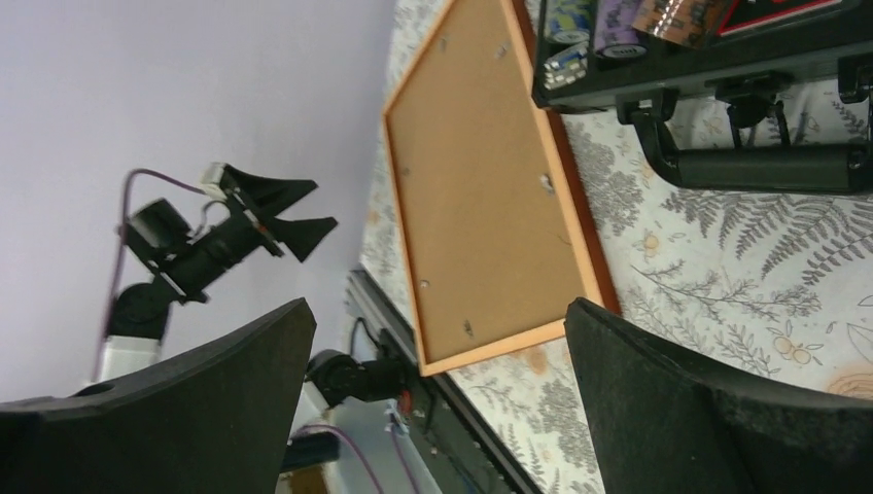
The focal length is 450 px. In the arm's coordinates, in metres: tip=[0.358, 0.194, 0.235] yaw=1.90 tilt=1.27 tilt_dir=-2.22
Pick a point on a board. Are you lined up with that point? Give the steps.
Board: at (501, 249)
Where the gripper would land if lowered vertically: (780, 290)
Error right in the image ~ -0.257 m
Error up in the image ~ 0.036 m
Image right, in the arm's axes = (cos(yaw), sin(yaw)) = (cos(1.90), sin(1.90)) = (-0.323, 0.946)
Image up, in the arm's axes = (-sin(yaw), cos(yaw)) = (-0.946, -0.323)
Move = error right * image right + error up * image up = -0.257 * (-0.323, 0.946) + 0.036 * (-0.946, -0.323) = (0.049, -0.255) m
New position = tip + move = (0.358, 0.194) + (0.049, -0.255) = (0.407, -0.061) m
Distance to move = sqrt(0.049**2 + (-0.255)**2) = 0.260 m
Lined up (within 0.02 m)? 0.260 >= 0.02, so no
